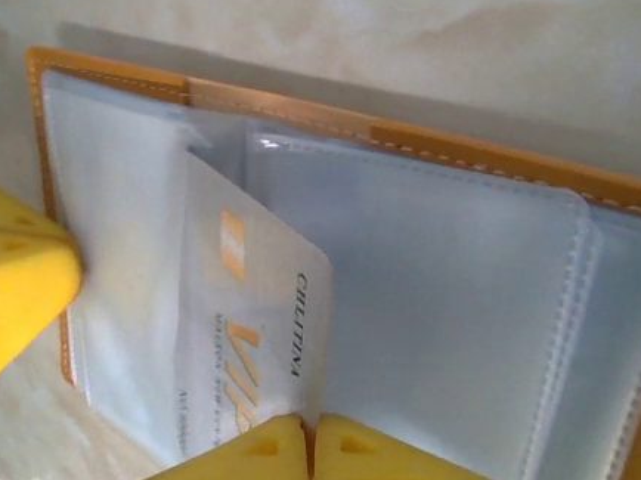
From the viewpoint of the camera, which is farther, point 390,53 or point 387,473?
point 390,53

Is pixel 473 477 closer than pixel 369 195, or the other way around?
pixel 473 477

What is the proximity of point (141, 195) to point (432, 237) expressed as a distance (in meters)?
0.07

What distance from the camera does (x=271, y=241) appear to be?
100 millimetres

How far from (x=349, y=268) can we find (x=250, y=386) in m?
0.03

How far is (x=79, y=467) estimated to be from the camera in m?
0.20

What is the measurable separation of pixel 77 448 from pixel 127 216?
10.4 cm

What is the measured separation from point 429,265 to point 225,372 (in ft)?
0.16

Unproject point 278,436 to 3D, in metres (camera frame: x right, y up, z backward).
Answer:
(-0.006, -0.028, -0.083)

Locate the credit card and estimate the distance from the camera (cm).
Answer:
(254, 318), 10.7 cm

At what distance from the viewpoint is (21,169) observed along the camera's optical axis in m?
0.18

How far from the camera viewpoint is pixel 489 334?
0.09 metres

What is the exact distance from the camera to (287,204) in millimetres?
113

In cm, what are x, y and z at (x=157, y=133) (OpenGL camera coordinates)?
(-3.5, 2.3, -12.3)

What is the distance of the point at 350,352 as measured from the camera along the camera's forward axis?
11.0 centimetres

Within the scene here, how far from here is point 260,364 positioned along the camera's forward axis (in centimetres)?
10.7

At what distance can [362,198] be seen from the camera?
10.2 cm

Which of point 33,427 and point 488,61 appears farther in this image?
point 33,427
